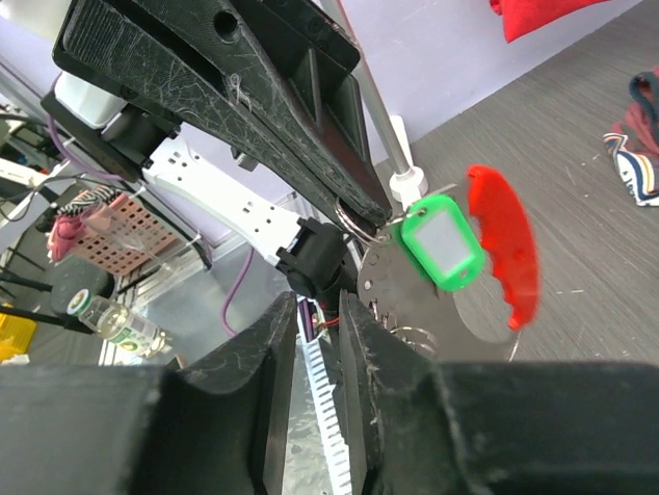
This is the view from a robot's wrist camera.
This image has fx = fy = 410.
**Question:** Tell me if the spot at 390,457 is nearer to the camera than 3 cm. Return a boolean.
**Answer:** false

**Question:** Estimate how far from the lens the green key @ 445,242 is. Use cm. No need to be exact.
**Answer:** approx. 15 cm

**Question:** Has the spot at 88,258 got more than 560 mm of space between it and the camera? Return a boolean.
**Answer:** true

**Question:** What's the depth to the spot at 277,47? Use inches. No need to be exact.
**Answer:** approx. 6 in

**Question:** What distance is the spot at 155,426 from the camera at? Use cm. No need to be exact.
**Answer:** approx. 4 cm

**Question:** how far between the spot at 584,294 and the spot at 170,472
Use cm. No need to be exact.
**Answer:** approx. 49 cm

